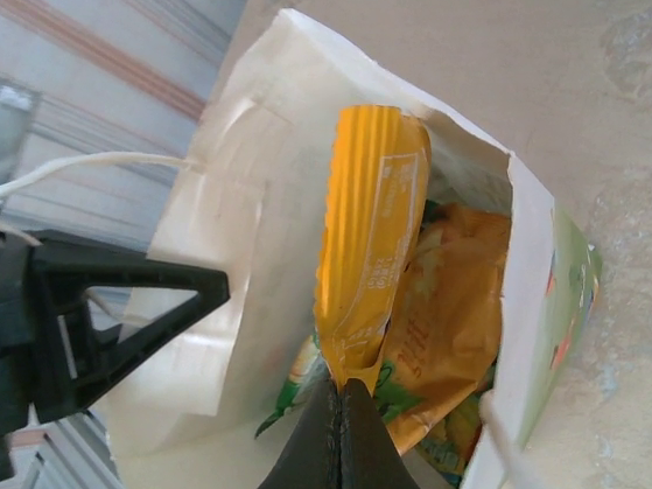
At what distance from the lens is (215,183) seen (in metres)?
0.212

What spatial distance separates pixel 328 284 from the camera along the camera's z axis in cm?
9.3

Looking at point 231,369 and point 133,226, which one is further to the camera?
point 133,226

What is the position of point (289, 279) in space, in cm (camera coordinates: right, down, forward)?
(-2.1, 2.0, 26.7)

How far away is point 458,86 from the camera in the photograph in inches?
16.75

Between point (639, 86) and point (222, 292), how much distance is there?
1.132 feet

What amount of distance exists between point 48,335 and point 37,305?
0.43 inches

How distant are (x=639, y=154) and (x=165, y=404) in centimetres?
35.9

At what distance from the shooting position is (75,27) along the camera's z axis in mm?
537

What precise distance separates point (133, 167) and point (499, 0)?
499 mm

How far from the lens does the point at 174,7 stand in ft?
2.021

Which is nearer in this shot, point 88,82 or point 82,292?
point 82,292

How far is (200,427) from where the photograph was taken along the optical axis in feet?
0.764

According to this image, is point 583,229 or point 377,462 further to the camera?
point 583,229

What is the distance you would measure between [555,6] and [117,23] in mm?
495

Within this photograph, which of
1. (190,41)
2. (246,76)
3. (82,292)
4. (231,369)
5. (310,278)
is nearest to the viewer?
(82,292)

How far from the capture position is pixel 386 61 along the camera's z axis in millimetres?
478

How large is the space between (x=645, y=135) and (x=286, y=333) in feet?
0.980

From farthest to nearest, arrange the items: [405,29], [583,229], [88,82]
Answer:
[88,82]
[405,29]
[583,229]

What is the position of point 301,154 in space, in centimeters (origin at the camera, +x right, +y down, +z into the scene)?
(-1.2, -4.6, 23.4)

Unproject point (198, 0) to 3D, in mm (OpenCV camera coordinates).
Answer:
(-176, -338, 639)

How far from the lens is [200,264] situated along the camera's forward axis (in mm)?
216

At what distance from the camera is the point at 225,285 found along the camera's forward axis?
219 mm
